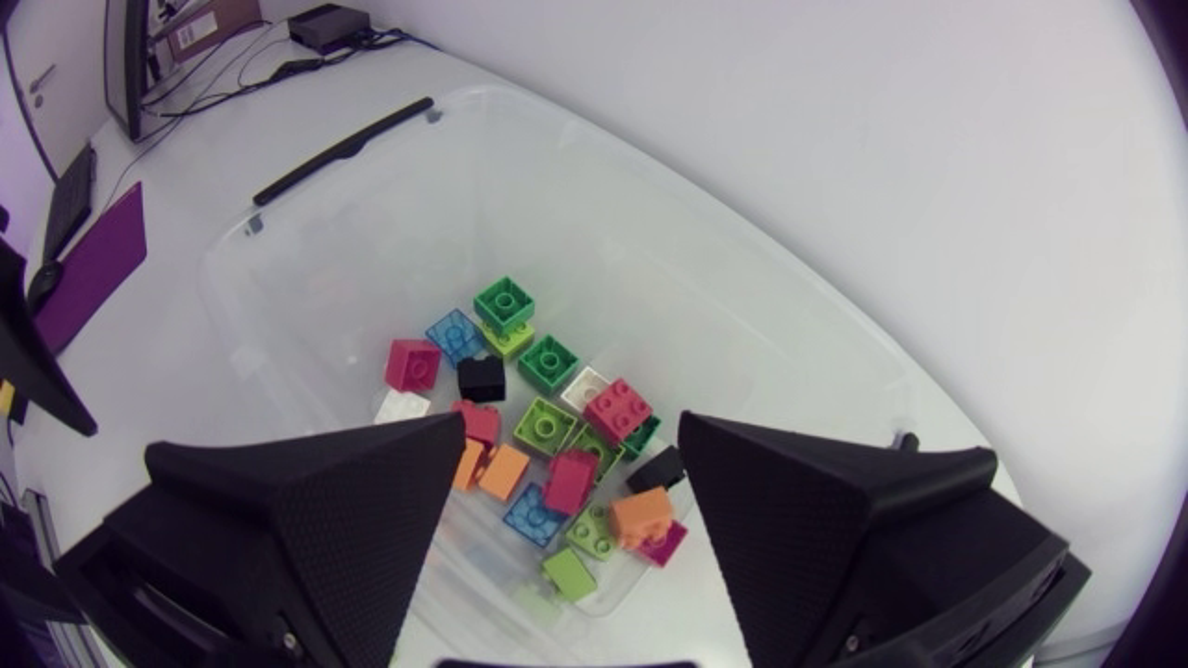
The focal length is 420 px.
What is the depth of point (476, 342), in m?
0.305
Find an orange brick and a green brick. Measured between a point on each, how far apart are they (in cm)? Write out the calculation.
Orange brick: pixel (641, 513), depth ≈ 22.1 cm
Green brick: pixel (546, 425), depth ≈ 27.4 cm
Offset across the image ≈ 7.0 cm
Depth offset = 27.4 − 22.1 = 5.3 cm
Distance = √(offset across the image² + depth offset²) = √(7.0² + 5.3²) = 8.8 cm
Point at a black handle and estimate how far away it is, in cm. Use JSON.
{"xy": [348, 147], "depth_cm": 16.7}
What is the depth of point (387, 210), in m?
0.208
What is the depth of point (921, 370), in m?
0.370
